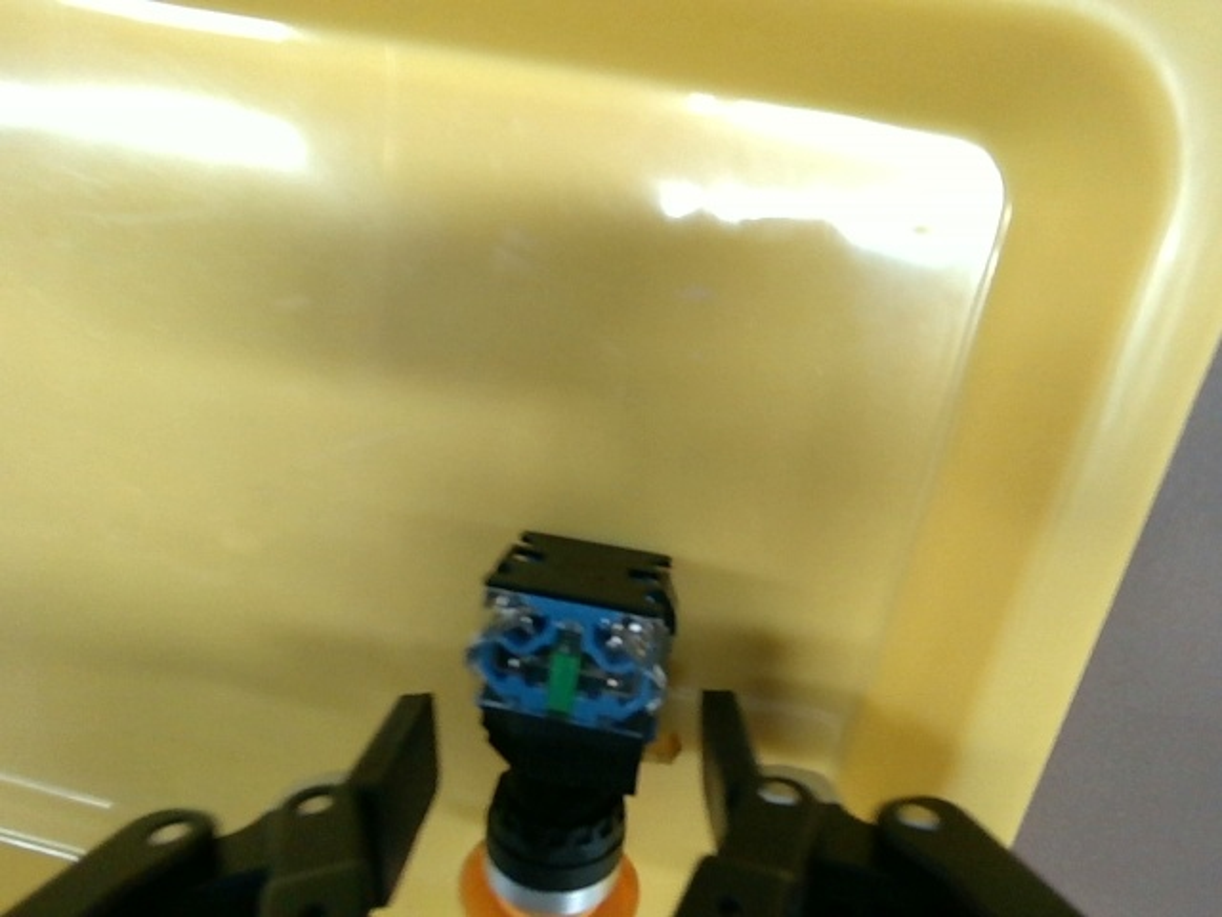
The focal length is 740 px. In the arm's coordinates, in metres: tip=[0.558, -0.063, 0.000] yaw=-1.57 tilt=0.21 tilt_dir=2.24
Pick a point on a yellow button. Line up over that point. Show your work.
Yellow button: pixel (569, 673)
Going straight down, the gripper lands at: (566, 730)
Error right in the image ~ 0.007 m
Error up in the image ~ 0.028 m
Image right, in the arm's axes = (cos(yaw), sin(yaw)) = (cos(-1.57), sin(-1.57)) = (0.001, -1.000)
Image up, in the arm's axes = (-sin(yaw), cos(yaw)) = (1.000, 0.001)
Move = error right * image right + error up * image up = 0.007 * (0.001, -1.000) + 0.028 * (1.000, 0.001) = (0.028, -0.007) m
Target = tip + move = (0.558, -0.063) + (0.028, -0.007) = (0.586, -0.070) m
Length of the move = sqrt(0.028**2 + (-0.007)**2) = 0.029 m
Already lined up (within 0.02 m)? 0.029 >= 0.02, so no
